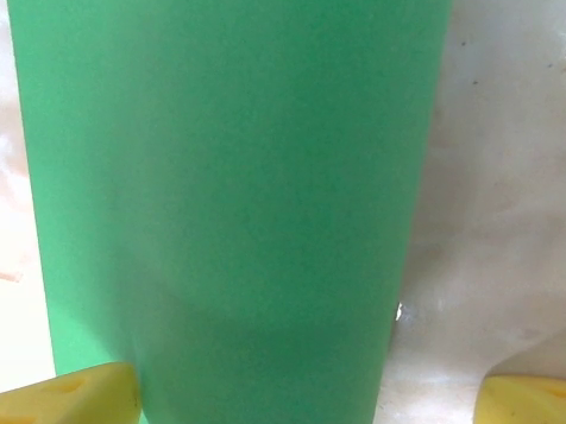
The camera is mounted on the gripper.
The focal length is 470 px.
The image puts the surface at [76, 393] at a depth of 8 cm.
The surface at [502, 206] lies at roughly 7 cm from the camera.
From the surface at [502, 206] to the surface at [73, 150] it is 7 cm.
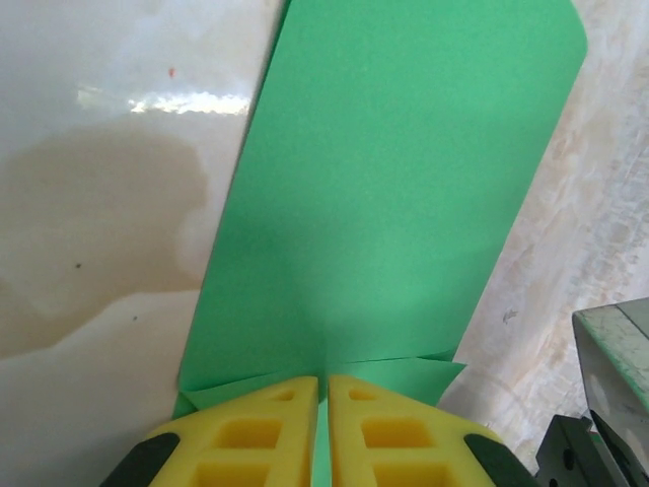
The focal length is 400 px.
The image puts the surface at [428, 264] at a depth of 11 cm.
The surface at [462, 208] lies at roughly 11 cm from the camera.
From the surface at [326, 207] to the surface at [487, 432] it is 5 cm.
